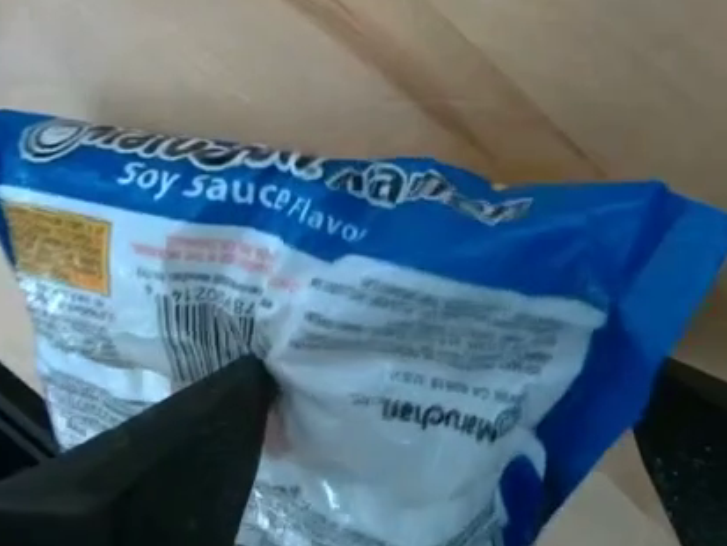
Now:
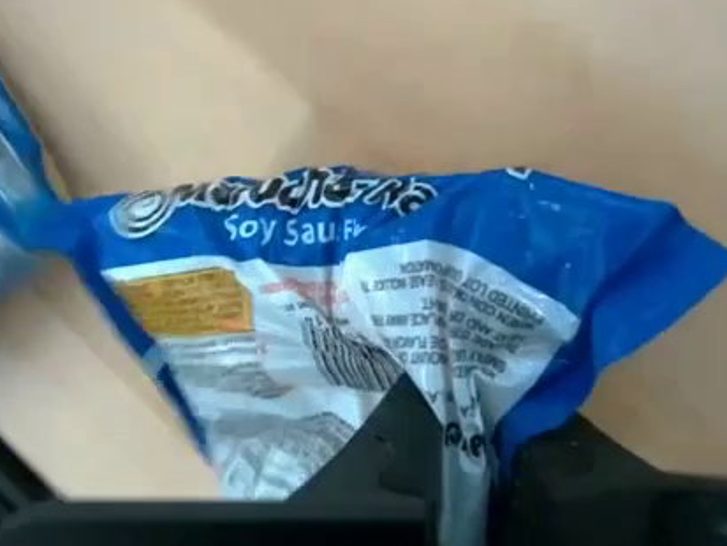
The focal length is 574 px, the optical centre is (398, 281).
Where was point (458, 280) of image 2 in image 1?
moved
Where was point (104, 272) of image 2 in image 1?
moved
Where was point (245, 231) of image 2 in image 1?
moved
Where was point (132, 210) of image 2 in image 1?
moved
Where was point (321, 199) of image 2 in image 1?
moved
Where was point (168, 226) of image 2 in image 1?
moved
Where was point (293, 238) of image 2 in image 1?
moved
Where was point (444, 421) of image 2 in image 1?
on the gripper
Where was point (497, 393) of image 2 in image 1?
moved
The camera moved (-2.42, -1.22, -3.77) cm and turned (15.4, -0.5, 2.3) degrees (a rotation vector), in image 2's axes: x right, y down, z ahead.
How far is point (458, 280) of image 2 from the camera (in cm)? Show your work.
Same point in image 1: it moved, so can't triangulate
Depth by eye ≈ 8.8 cm
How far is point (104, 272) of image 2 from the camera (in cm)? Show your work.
Same point in image 1: it moved, so can't triangulate
Depth by eye ≈ 12.6 cm
